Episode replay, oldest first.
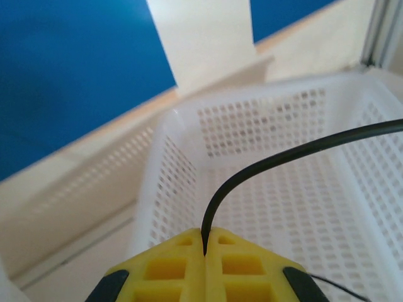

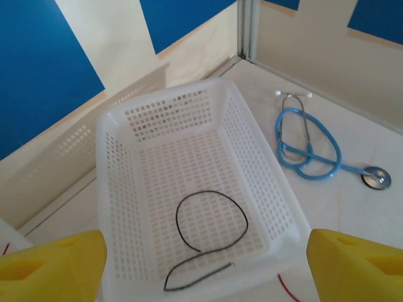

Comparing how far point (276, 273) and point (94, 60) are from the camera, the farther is point (94, 60).
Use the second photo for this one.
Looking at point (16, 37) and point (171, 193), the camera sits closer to point (16, 37).
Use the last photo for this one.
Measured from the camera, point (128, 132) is 50.3 centimeters away.
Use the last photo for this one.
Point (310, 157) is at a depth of 46.7 centimeters.
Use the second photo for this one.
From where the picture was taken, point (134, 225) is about 41.4 centimeters away.
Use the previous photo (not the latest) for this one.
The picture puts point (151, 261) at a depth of 6.9 centimeters.
